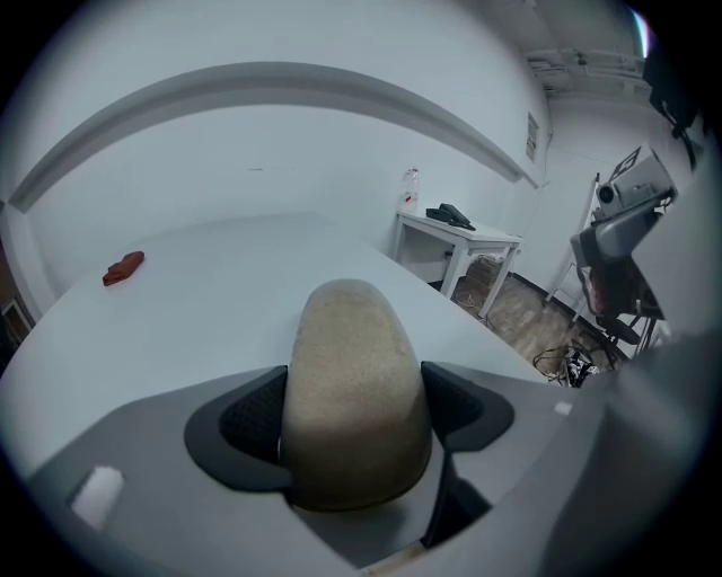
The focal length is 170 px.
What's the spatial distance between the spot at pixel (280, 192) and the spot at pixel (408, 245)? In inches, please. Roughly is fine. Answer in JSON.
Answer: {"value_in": 37}
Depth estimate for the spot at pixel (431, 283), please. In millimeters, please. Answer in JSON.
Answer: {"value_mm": 1591}
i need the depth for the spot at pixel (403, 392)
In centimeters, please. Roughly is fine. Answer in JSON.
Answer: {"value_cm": 7}
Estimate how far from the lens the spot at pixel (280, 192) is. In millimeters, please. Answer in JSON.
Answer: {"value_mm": 751}
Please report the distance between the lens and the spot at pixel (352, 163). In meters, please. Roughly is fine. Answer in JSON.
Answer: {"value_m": 0.81}
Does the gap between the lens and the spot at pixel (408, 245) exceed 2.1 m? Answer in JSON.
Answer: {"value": false}
